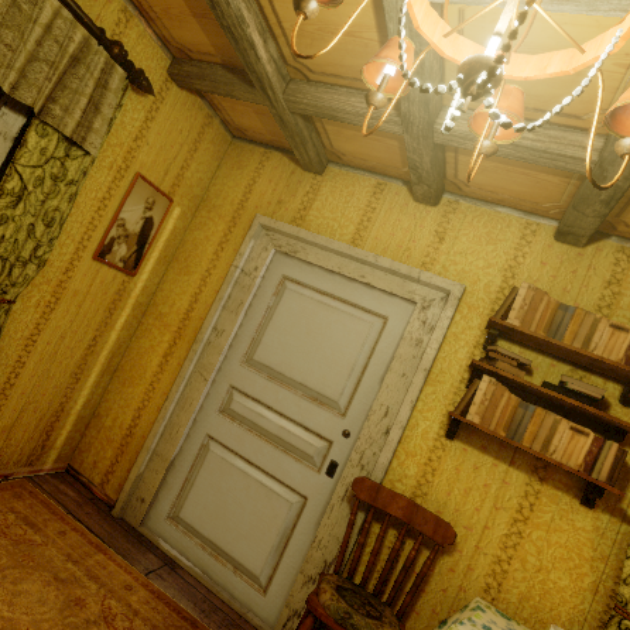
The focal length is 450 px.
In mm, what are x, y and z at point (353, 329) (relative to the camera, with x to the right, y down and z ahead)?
(242, 87, 3027)

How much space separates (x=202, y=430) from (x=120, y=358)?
0.88 m

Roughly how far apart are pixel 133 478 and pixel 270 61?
279cm

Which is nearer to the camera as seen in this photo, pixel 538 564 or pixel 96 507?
pixel 538 564

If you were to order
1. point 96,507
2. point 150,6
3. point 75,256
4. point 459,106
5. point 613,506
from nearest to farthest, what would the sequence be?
1. point 459,106
2. point 150,6
3. point 613,506
4. point 75,256
5. point 96,507

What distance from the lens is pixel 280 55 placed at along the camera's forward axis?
7.46 feet

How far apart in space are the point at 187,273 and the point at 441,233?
1861 mm

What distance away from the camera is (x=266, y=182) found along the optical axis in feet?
11.1

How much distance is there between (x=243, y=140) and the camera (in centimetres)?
353

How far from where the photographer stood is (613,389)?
8.38 feet

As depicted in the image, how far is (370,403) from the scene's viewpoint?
2904 mm

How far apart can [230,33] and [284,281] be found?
64.6 inches

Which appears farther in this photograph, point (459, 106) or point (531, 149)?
point (531, 149)

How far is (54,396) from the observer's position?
2946 mm

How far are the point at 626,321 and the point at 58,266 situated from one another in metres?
3.21

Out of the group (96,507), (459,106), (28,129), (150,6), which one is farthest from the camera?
(96,507)

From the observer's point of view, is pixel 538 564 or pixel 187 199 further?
pixel 187 199

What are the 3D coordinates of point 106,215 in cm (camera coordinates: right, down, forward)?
(-134, -64, 274)

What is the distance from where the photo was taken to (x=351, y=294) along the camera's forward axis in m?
3.08

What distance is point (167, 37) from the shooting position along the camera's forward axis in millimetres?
2528

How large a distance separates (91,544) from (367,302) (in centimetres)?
225

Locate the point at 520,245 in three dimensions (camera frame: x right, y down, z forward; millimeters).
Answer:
(1215, -430, 2817)

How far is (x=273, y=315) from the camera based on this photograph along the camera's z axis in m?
3.20
